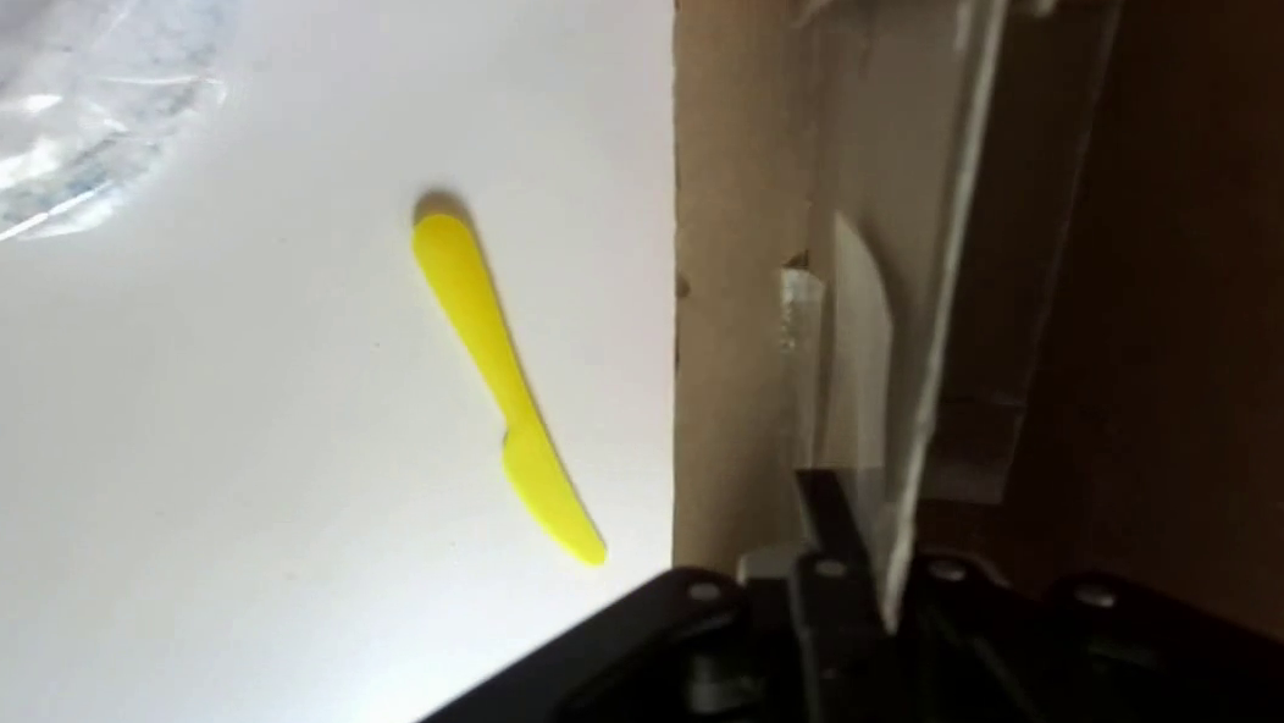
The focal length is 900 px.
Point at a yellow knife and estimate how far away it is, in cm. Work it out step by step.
Pixel: (503, 386)
Edges: (426, 196), (573, 557)
Size in pixels = √((573 - 426)² + (557 - 196)²) = 390 px
Physical size ≈ 17.0 cm
Depth = focal length · physical size / size in pixels = 900 · 17.0 / 390 = 39.2 cm
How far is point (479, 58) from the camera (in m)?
0.317
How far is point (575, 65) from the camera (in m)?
0.324
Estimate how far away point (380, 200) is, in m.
0.330
